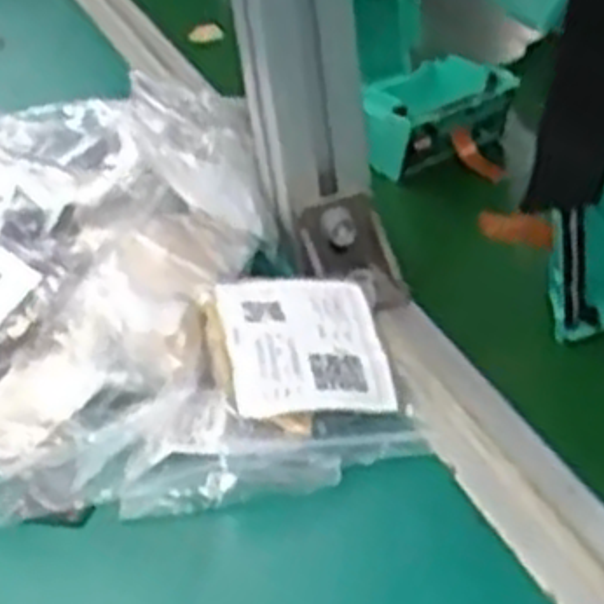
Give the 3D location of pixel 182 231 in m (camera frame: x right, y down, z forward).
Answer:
(-0.049, -0.029, 0.522)

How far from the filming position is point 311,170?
1.790 feet

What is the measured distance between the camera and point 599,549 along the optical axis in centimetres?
38.6

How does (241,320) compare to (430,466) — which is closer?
(430,466)

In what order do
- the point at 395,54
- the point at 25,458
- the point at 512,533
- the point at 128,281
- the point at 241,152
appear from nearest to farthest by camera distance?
the point at 512,533 < the point at 25,458 < the point at 128,281 < the point at 241,152 < the point at 395,54

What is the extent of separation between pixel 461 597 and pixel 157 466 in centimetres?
12.5

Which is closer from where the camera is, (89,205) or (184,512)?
(184,512)

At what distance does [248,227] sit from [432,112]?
135mm

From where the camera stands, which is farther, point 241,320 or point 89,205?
point 89,205

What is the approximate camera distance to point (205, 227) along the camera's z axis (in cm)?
52.3

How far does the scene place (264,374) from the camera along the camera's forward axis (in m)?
0.457

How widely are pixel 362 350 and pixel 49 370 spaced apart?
0.121 m

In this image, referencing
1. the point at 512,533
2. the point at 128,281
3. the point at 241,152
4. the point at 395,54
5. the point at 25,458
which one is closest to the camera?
the point at 512,533

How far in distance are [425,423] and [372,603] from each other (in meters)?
0.085

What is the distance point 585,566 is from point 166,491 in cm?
14.9

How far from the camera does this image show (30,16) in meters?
1.014

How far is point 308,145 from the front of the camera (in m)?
0.542

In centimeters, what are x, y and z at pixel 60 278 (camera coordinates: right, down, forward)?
(-9.6, -0.9, 50.5)

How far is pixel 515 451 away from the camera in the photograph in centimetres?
43.6

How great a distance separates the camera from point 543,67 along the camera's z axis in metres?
0.800

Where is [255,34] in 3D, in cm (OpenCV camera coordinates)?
(-1.8, -10.9, 52.2)

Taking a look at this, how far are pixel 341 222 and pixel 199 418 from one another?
117 millimetres

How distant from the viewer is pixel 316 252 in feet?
1.808
